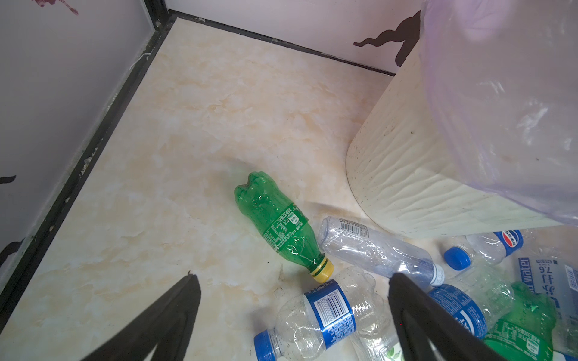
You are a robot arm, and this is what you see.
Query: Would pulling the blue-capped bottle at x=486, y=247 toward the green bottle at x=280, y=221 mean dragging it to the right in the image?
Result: No.
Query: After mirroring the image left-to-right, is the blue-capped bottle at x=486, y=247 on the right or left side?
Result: Left.
